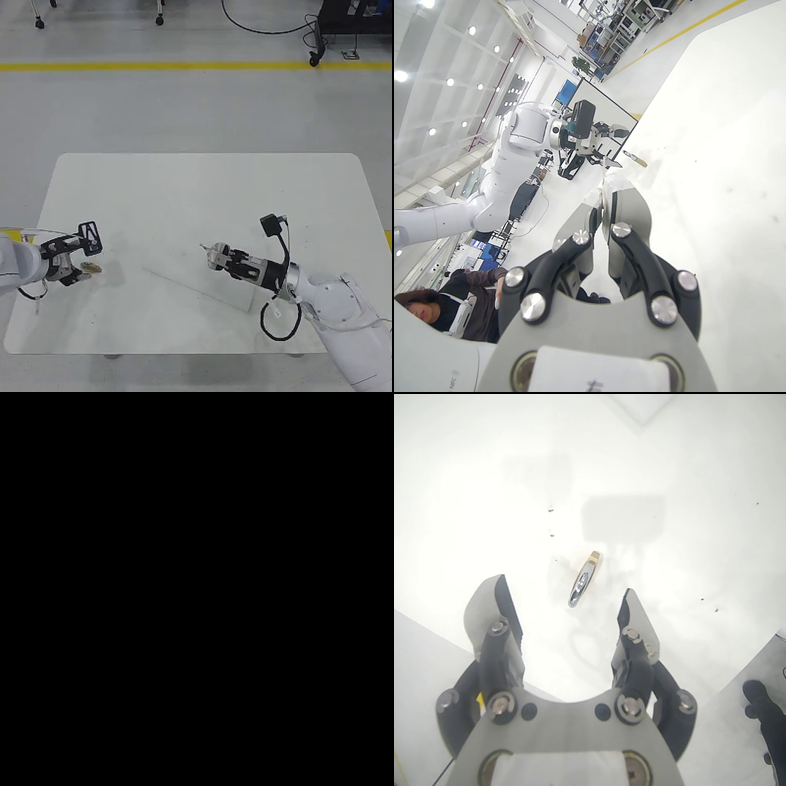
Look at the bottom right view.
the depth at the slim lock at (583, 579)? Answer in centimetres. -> Approximately 12.5 centimetres.
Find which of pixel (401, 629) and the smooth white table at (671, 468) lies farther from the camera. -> Pixel (401, 629).
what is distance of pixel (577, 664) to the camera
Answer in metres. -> Approximately 0.219 metres.
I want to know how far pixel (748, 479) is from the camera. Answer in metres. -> Approximately 0.142 metres.
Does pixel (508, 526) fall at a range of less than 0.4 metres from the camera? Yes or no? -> Yes.
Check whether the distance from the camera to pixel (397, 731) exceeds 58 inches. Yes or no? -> Yes.
